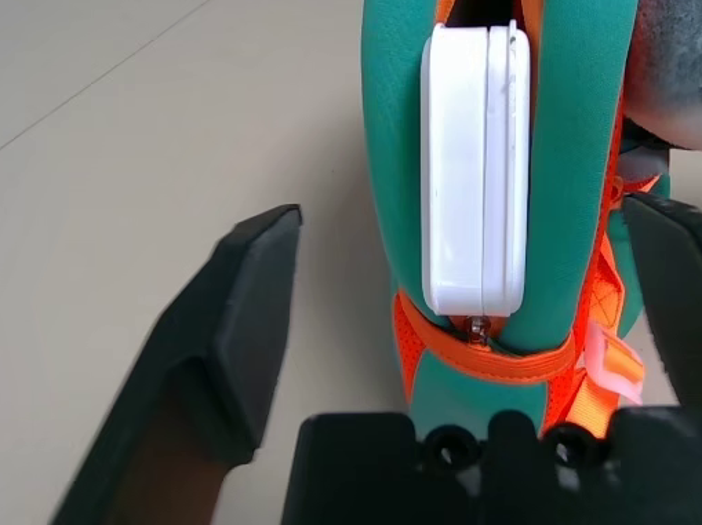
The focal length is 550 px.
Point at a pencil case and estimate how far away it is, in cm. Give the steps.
Location: (477, 160)
Edges: (421, 175), (528, 175)
Span in pixels = 528 − 421 = 107 px
Physical span ≈ 3.0 cm
Depth = focal length × physical span ÷ span in pixels = 550 × 3.0 ÷ 107 = 15.4 cm
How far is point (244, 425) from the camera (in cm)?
8.3
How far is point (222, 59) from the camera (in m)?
0.50
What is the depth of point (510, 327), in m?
0.19
